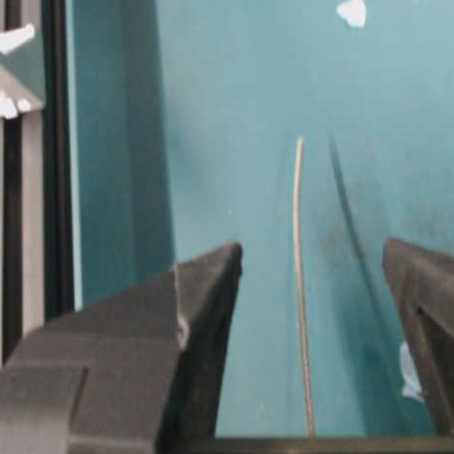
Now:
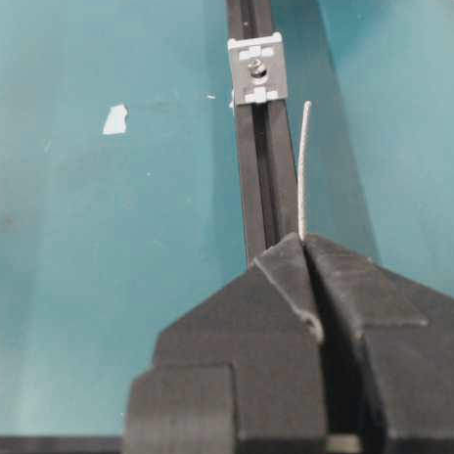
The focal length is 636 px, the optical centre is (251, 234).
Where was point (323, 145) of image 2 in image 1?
[131, 122]
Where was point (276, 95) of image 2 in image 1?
[29, 106]
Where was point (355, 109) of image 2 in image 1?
[173, 66]
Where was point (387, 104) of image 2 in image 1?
[211, 57]
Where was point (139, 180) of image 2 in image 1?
out of view
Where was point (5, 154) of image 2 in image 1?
out of view
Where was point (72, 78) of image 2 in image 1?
out of view
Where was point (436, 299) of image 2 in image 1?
on the gripper
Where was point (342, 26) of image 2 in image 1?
out of view
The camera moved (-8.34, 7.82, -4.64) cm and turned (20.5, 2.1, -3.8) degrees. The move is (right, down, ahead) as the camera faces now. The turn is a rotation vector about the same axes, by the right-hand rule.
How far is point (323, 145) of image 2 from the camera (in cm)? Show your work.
Same point in image 1: (131, 122)
Lens distortion: small
Corrected for the turn = (131, 122) rotated by (-20.5, -2.1, 3.8) degrees = (107, 343)
Disparity in x = 107 - 323 = -216 px
Pixels from centre = 107 - 251 = -144 px
Depth = (focal length * move right - pixels from centre * move ahead) / disparity = (636 * (-8.34) - (-144) * (-4.64)) / (-216) = (-5304.24 - 668.16) / (-216) = -5972.4 / (-216) = 27.6 cm
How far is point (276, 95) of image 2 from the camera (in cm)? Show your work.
Same point in image 1: (29, 106)
Lens distortion: small
Corrected for the turn = (29, 106) rotated by (-20.5, -2.1, 3.8) degrees = (6, 320)
Disparity in x = 6 - 276 = -270 px
Pixels from centre = 6 - 251 = -245 px
Depth = (focal length * move right - pixels from centre * move ahead) / disparity = (636 * (-8.34) - (-245) * (-4.64)) / (-270) = (-5304.24 - 1136.8) / (-270) = -6441.04 / (-270) = 23.9 cm
